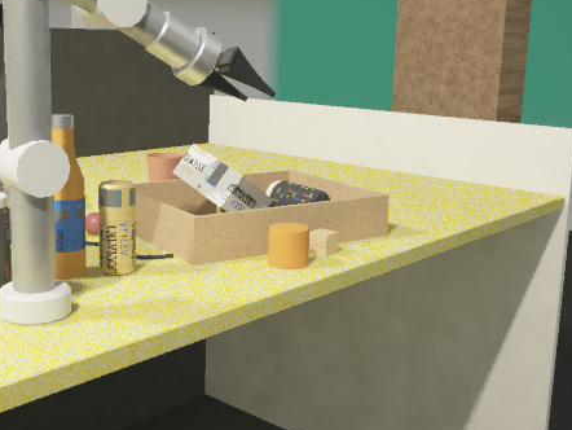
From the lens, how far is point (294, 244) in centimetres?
120.9

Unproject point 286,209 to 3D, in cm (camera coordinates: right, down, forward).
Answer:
(0.1, -1.0, 130.5)

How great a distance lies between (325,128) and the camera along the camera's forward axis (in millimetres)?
2298

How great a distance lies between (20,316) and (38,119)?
23.5 cm

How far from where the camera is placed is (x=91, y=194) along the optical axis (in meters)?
1.716

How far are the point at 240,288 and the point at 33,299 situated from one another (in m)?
0.298

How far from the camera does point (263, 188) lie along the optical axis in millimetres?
1629

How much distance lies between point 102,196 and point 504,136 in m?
1.159

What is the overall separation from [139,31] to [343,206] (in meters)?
0.514

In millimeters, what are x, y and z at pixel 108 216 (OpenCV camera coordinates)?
(-254, 3, 1129)

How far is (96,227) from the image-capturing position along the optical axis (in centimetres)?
135.9

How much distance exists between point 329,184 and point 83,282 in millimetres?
596

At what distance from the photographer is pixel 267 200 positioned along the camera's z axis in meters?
1.353

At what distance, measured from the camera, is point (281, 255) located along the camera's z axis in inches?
47.80

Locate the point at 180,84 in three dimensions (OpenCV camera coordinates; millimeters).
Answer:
(-329, -407, 2469)

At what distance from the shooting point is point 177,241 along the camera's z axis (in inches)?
49.38

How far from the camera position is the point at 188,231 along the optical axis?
48.15 inches
